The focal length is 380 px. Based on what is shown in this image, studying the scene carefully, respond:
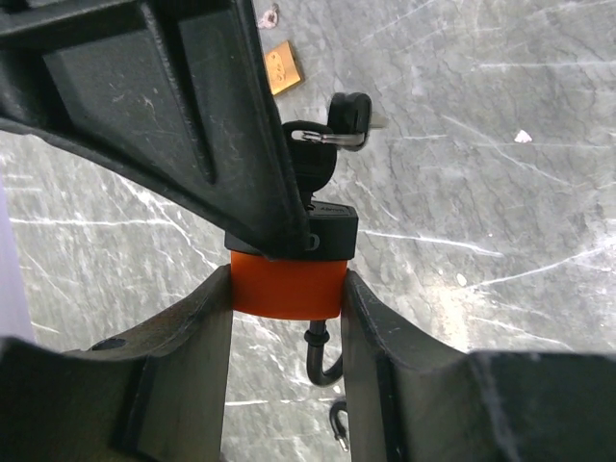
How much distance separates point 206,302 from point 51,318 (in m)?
0.52

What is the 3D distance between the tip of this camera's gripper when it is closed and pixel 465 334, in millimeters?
186

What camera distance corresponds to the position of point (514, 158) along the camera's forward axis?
25.5 cm

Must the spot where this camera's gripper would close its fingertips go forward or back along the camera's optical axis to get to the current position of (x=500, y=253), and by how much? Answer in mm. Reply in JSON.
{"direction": "forward", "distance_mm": 114}

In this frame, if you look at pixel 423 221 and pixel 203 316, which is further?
pixel 423 221

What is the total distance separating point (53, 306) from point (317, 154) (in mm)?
520

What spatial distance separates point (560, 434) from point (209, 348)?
0.298 ft

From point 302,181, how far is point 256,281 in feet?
0.13

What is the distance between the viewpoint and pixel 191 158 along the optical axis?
106mm

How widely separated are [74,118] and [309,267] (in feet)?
0.27

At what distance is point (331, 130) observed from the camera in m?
0.13

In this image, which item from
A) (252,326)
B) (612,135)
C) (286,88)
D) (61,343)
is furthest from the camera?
(61,343)

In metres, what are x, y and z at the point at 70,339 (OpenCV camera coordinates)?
(-0.309, 0.138, 0.488)

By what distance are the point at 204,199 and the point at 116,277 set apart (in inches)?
15.24

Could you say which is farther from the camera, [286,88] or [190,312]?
[286,88]

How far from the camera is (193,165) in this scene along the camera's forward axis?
0.11 m

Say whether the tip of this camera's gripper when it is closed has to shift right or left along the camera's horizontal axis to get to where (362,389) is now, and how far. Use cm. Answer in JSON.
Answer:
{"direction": "right", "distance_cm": 2.0}

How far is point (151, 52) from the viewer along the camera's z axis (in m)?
0.09

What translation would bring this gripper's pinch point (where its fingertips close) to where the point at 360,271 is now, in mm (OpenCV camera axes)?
(50, 14, 160)

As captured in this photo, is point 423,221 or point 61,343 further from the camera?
point 61,343

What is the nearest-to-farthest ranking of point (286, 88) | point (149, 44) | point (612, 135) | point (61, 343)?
point (149, 44) < point (612, 135) < point (286, 88) < point (61, 343)

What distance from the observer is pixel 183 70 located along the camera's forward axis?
93 mm

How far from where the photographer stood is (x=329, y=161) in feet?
0.43

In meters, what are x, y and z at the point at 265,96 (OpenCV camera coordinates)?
(-0.011, -0.037, 0.101)

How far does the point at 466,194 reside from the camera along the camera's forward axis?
270mm

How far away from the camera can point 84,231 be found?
1.512ft

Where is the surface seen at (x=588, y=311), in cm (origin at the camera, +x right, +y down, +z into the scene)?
(18.4, 5.1, 24.3)
